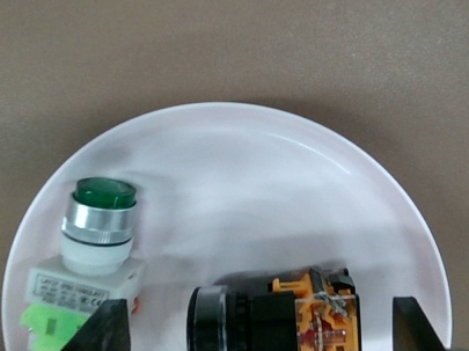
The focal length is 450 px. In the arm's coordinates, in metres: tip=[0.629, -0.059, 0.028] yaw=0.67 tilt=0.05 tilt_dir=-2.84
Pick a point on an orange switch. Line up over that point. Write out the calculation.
Orange switch: at (285, 327)
Where the gripper would land: (268, 267)
Offset right in the image ≈ 0.009 m
Offset up in the image ≈ -0.015 m
Image right, in the arm's axes = (cos(yaw), sin(yaw)) = (cos(0.67), sin(0.67)) = (0.784, 0.621)
Image up, in the arm's axes = (-sin(yaw), cos(yaw)) = (-0.621, 0.784)
Move = offset right × image right + offset up × image up = 0.009 × (0.784, 0.621) + (-0.015) × (-0.621, 0.784) = (0.016, -0.006) m
New position = tip + move = (0.629, -0.059) + (0.016, -0.006) = (0.645, -0.065) m
Length of the move = √(0.016² + (-0.006)²) = 0.017 m
Lined up to begin with (within 0.02 m)? 0.017 < 0.02, so yes
